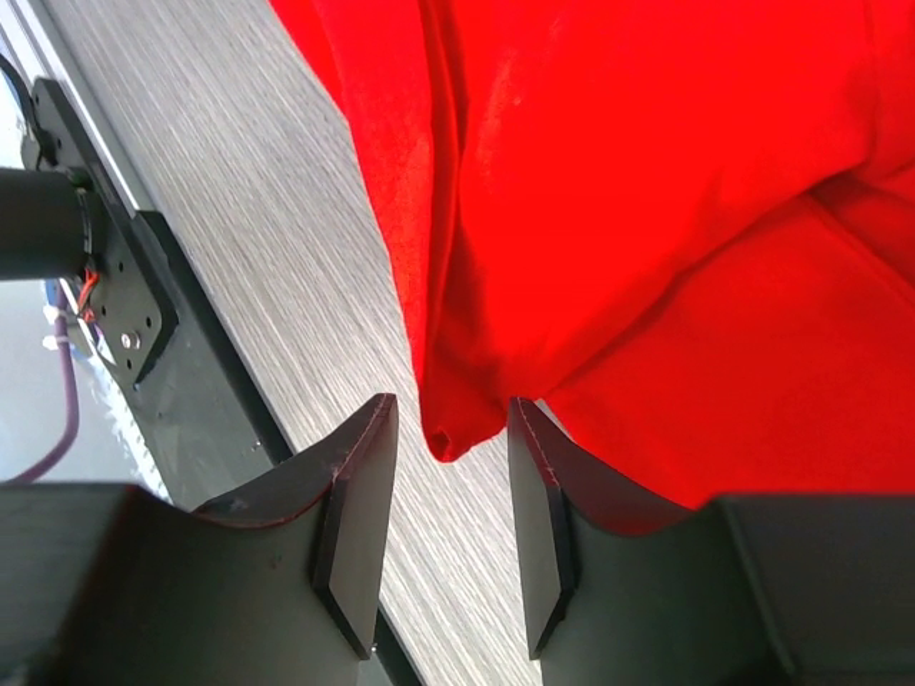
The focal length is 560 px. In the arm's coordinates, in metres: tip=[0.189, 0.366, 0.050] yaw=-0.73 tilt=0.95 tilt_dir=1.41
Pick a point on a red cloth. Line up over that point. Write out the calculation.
Red cloth: pixel (644, 206)
Spot straight below the gripper: (475, 401)
Gap right in the picture: about 0.043 m
Gap up in the picture: about 0.053 m
Picture right, in the arm's axes = (cos(yaw), sin(yaw)) = (cos(-0.73), sin(-0.73)) = (0.745, -0.667)
Picture up, in the arm's axes = (-sin(yaw), cos(yaw)) = (0.667, 0.745)
Move = gap right * picture right + gap up * picture up = 0.043 * (0.745, -0.667) + 0.053 * (0.667, 0.745) = (0.067, 0.011) m
Target = tip + move = (0.189, 0.366) + (0.067, 0.011) = (0.256, 0.377) m
Length of the move = sqrt(0.067^2 + 0.011^2) = 0.068 m
Lined up before moving (within 0.02 m)? 0.068 >= 0.02, so no
